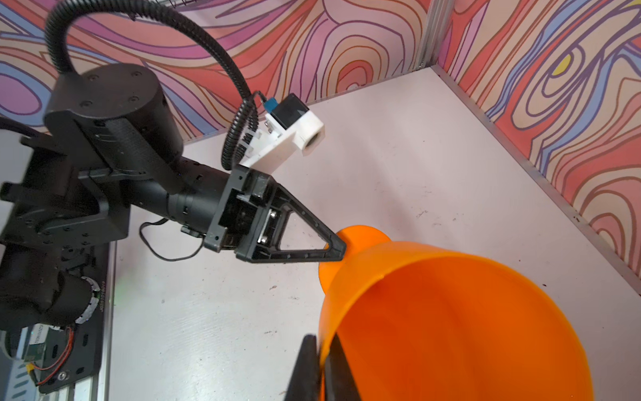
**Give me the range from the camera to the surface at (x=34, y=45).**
Roughly 396mm from the viewpoint.

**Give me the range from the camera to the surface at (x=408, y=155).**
Roughly 506mm from the viewpoint.

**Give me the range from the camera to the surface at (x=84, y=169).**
Roughly 193mm from the viewpoint.

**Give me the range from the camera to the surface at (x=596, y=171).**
Roughly 412mm from the viewpoint.

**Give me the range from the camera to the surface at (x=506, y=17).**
Roughly 469mm from the viewpoint.

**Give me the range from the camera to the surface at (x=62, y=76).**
Roughly 175mm from the viewpoint.

